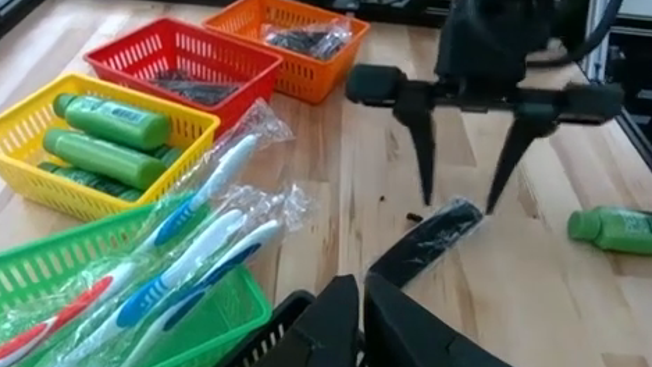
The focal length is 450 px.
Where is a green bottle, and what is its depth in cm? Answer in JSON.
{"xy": [623, 230], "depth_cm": 36.5}
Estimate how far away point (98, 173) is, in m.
0.351
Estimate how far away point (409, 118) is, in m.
0.334
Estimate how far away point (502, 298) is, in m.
0.339
